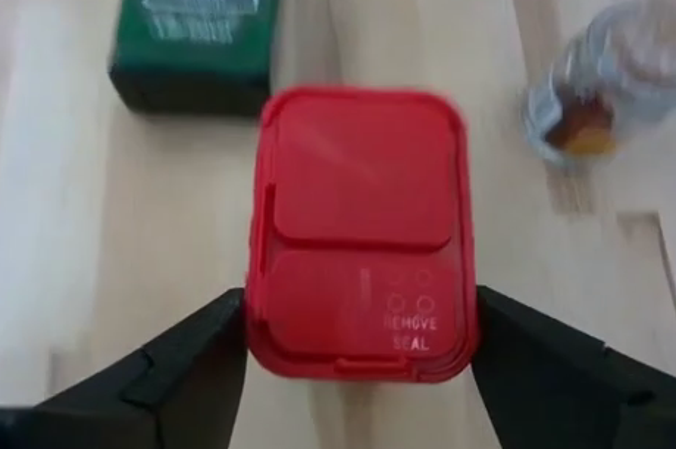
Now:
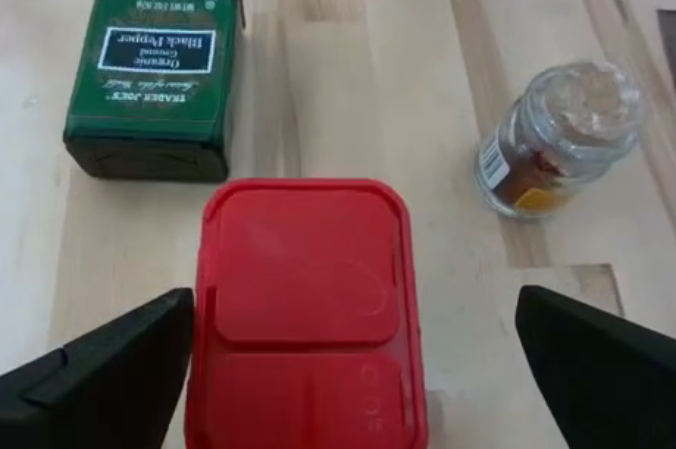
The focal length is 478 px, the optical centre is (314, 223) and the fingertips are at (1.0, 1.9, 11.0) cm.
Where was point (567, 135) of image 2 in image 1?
[630, 75]
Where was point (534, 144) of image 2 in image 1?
[592, 84]
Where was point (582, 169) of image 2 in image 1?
[642, 111]
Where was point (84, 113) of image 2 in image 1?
[129, 48]
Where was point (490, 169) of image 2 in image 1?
[540, 112]
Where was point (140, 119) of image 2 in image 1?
[185, 54]
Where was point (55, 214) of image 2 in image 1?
[98, 150]
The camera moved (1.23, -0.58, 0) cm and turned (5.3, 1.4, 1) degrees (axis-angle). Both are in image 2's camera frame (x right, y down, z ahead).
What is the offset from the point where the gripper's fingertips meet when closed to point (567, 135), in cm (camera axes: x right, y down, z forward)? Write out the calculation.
In image 1: (630, 75)
Lens distortion: small
With the camera's turn undone = (630, 75) rotated by (-5.3, -1.4, -1) degrees = (604, 119)
Parallax in x = 604 - 567 = 37 px
Pixels from centre = 604 - 314 = 290 px
Depth = (focal length * move right - pixels from centre * move ahead) / parallax = (478 * 1.23 - 290 * 0) / 37 = (587.94 - 0) / 37 = 587.94 / 37 = 15.9 cm
Right of the camera = (x - centre x) * depth / focal length = (567 - 314) * 15.9 / 478 = 8.4 cm
Down from the camera = (y - centre y) * depth / focal length = (135 - 223) * 15.9 / 478 = -2.9 cm
From the fingertips = (right, down, depth) - fingertips = (8.4, -2.9, 15.9) - (1.0, 1.9, 11.0) = (7.4, -4.8, 4.9) cm
Is that point where the fingertips would close? no
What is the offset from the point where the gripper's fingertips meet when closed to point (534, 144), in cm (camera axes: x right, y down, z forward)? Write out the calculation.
In image 1: (592, 84)
Lens distortion: small
With the camera's turn undone = (592, 84) rotated by (-5.3, -1.4, -1) degrees = (569, 128)
Parallax in x = 569 - 534 = 35 px
Pixels from centre = 569 - 314 = 255 px
Depth = (focal length * move right - pixels from centre * move ahead) / parallax = (478 * 1.23 - 255 * 0) / 35 = (587.94 - 0) / 35 = 587.94 / 35 = 16.8 cm
Right of the camera = (x - centre x) * depth / focal length = (534 - 314) * 16.8 / 478 = 7.7 cm
Down from the camera = (y - centre y) * depth / focal length = (144 - 223) * 16.8 / 478 = -2.8 cm
From the fingertips = (right, down, depth) - fingertips = (7.7, -2.8, 16.8) - (1.0, 1.9, 11.0) = (6.7, -4.7, 5.8) cm
Is that point where the fingertips would close? no
